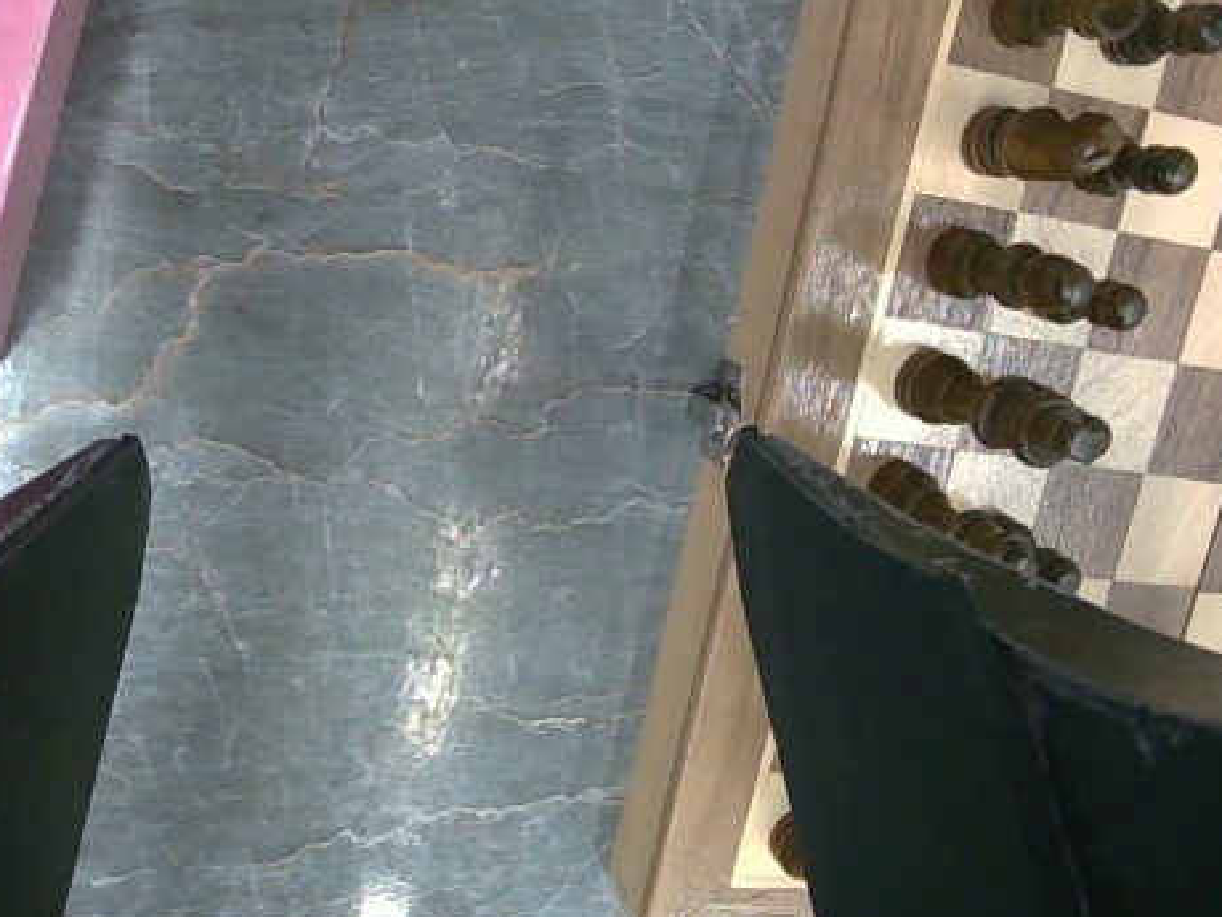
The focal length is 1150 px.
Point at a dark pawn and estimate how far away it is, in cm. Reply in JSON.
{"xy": [1040, 9], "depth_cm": 26.1}
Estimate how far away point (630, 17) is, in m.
0.274
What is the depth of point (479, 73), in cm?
26.9
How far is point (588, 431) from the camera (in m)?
0.294
